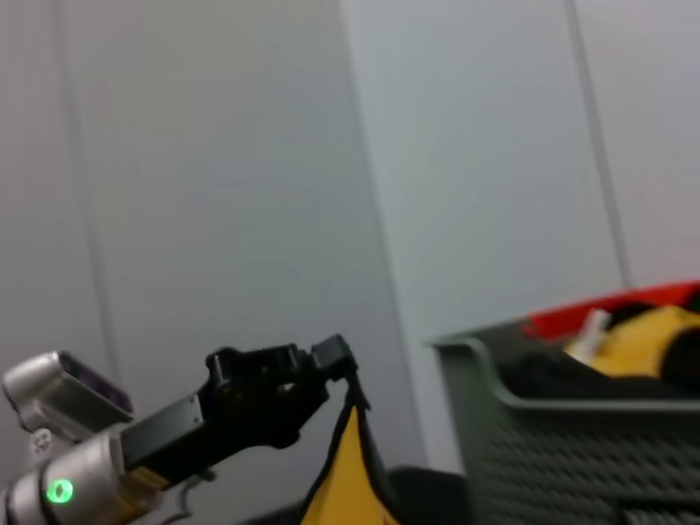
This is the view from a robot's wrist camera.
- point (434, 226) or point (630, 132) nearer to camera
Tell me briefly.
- Going with point (630, 132).
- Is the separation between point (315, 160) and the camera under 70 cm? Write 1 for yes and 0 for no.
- 0
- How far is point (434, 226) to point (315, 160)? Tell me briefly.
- About 19.9 cm.
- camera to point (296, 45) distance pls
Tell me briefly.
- It's 96.5 cm away.
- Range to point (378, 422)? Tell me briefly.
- Estimated at 91.4 cm.
